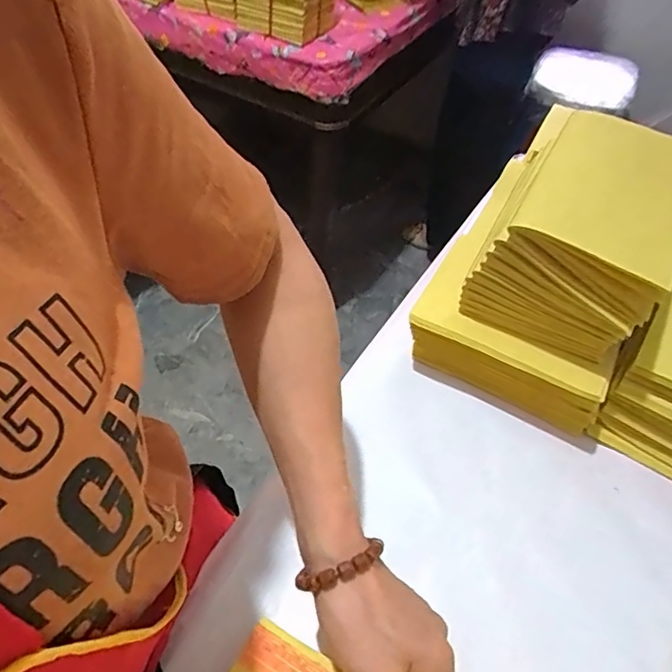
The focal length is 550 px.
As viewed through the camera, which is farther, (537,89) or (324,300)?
(537,89)

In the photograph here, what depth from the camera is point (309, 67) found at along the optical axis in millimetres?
1108

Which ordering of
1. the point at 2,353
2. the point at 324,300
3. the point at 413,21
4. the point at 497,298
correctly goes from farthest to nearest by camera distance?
1. the point at 413,21
2. the point at 497,298
3. the point at 324,300
4. the point at 2,353

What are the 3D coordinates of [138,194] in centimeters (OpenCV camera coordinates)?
(-7.9, -5.7, 21.6)

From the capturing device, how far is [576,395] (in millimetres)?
432

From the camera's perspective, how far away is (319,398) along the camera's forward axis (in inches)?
12.82

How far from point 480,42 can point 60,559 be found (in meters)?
1.427

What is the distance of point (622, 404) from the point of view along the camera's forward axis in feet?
1.482

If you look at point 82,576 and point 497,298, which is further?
point 497,298

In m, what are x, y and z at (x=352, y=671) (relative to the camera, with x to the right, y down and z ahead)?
(0.008, 0.166, 0.272)

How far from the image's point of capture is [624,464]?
0.459 metres

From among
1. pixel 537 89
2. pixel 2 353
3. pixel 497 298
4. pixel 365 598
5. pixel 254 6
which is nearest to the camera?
pixel 2 353

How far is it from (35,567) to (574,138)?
541 millimetres

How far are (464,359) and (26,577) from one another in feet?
1.256

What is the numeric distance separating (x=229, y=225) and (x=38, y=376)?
0.137 m

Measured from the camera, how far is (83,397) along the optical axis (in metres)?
0.163

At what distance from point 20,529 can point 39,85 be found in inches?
5.13

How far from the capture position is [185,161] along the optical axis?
237mm

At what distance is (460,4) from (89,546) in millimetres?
1468

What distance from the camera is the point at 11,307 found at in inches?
5.91

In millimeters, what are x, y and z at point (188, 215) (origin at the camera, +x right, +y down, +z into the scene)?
(-66, -54, 243)

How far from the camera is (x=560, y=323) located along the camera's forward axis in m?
0.425

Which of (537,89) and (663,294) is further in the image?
(537,89)
